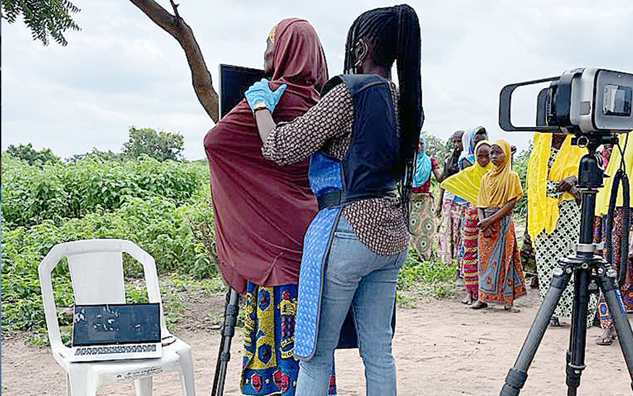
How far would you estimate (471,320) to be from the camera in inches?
203

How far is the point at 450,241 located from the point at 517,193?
208 centimetres

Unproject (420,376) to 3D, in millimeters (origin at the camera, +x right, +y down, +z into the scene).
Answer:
(555, 951, 3764)

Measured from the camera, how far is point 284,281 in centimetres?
240

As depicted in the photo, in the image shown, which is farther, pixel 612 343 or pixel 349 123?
pixel 612 343

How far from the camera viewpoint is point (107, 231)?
6727mm

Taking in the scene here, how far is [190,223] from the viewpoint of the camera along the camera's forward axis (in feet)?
20.4

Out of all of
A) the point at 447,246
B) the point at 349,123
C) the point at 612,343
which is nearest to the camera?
the point at 349,123

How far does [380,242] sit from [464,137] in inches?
185

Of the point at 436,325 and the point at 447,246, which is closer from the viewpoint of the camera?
the point at 436,325

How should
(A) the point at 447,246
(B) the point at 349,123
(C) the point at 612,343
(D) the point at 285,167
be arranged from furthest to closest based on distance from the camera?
(A) the point at 447,246 → (C) the point at 612,343 → (D) the point at 285,167 → (B) the point at 349,123

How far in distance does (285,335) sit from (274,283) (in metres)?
0.19

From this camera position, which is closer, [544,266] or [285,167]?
[285,167]

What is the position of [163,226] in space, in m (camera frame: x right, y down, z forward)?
(-1.57, 0.29, 7.26)

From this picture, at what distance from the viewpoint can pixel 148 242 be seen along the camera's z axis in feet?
23.1

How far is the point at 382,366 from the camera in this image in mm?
2119

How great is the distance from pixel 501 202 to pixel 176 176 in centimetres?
547

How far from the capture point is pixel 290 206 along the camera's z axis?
2441 millimetres

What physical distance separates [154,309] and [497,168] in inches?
135

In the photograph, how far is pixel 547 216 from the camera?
4523 mm

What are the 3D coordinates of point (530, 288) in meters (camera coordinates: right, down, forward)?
(1.96, 0.82, 6.46)

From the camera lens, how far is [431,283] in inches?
259

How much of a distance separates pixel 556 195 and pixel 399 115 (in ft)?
8.86
